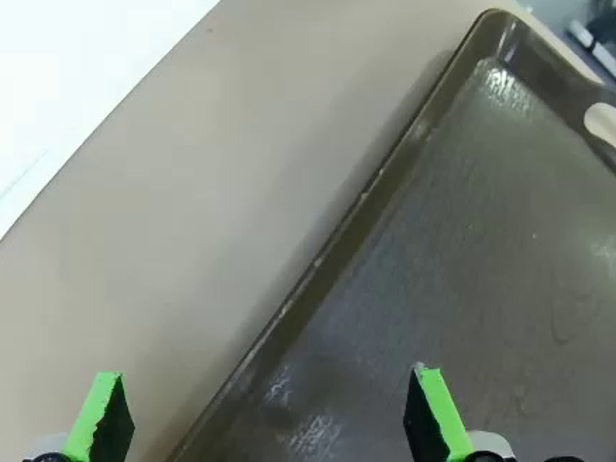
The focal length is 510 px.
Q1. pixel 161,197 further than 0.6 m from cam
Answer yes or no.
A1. No.

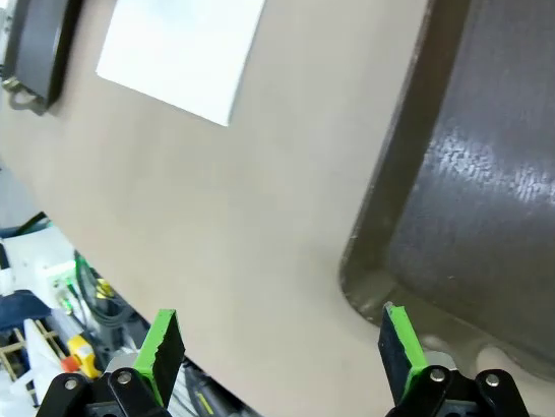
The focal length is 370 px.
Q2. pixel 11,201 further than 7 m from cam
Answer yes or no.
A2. No.

